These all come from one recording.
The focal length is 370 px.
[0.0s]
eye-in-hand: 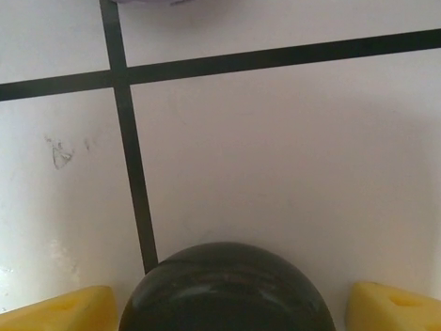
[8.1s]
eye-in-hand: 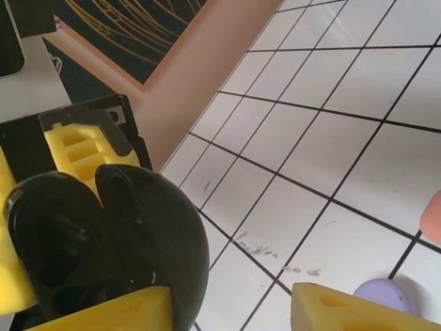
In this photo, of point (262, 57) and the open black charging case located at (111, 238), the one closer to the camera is the open black charging case located at (111, 238).
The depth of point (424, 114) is 35.6 centimetres.
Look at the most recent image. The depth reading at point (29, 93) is 16.5 centimetres.
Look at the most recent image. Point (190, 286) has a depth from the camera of 8.9 centimetres.
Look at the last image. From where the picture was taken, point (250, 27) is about 80.6 centimetres away.
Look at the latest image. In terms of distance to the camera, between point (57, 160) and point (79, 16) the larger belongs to point (79, 16).
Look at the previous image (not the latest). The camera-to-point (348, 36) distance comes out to 7.9 centimetres.
